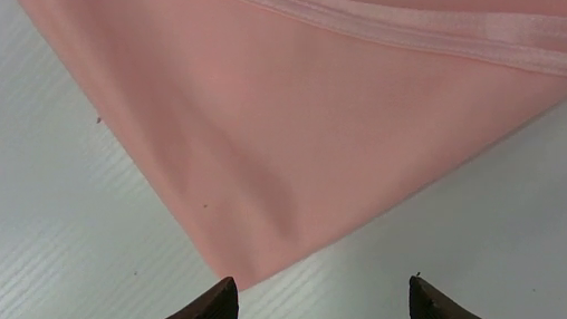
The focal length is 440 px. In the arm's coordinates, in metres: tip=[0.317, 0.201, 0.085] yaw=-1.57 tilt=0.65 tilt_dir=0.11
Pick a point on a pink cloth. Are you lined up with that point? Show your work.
Pink cloth: pixel (287, 89)
Spot straight below the gripper: (332, 228)
Gap right in the image: about -0.021 m
Gap up in the image: about 0.067 m
Image right, in the arm's axes = (cos(yaw), sin(yaw)) = (cos(-1.57), sin(-1.57)) = (0.001, -1.000)
Image up, in the arm's axes = (-sin(yaw), cos(yaw)) = (1.000, 0.001)
Move = gap right * image right + gap up * image up = -0.021 * (0.001, -1.000) + 0.067 * (1.000, 0.001) = (0.067, 0.021) m
New position = tip + move = (0.317, 0.201) + (0.067, 0.021) = (0.384, 0.222) m
Distance to move = sqrt(0.067^2 + 0.021^2) = 0.070 m
Lined up (within 0.02 m)? 0.070 >= 0.02, so no
